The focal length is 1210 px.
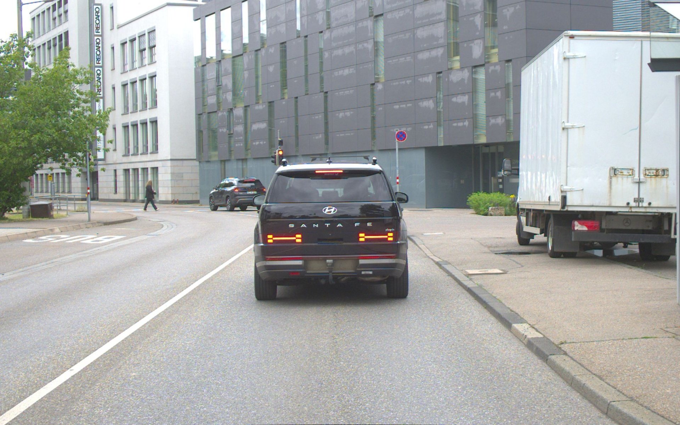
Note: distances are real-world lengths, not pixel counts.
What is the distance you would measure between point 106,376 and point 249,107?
6699 cm

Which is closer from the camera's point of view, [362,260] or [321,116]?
[362,260]

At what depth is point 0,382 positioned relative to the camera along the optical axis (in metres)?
9.40

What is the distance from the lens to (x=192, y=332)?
39.6 feet

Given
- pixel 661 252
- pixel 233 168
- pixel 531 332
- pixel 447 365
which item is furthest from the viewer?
pixel 233 168

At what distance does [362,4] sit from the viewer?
6074 cm

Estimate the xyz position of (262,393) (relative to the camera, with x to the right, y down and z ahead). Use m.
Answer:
(-0.54, 1.32, 8.72)

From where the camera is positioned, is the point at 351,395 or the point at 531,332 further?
the point at 531,332

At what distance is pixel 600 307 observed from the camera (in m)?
12.9

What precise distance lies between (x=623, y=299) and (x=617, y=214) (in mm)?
4797

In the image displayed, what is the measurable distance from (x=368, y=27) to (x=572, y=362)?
51682 millimetres

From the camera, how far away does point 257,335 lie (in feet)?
38.9

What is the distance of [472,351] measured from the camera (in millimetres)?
10552

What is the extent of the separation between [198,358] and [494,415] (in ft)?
10.8

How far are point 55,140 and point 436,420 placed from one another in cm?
3691

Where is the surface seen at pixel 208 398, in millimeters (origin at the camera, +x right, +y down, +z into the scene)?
(-909, 1330, 8544)

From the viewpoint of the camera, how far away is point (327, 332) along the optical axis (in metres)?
12.1

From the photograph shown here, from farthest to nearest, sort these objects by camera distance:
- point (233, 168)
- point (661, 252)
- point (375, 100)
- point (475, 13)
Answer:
point (233, 168), point (375, 100), point (475, 13), point (661, 252)

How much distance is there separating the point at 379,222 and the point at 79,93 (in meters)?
32.6

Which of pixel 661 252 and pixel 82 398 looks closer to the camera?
pixel 82 398

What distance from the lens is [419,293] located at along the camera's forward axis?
1452 centimetres

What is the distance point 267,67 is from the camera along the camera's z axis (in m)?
73.2

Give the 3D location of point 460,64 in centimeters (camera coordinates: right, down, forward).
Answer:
(533, -616, 5249)
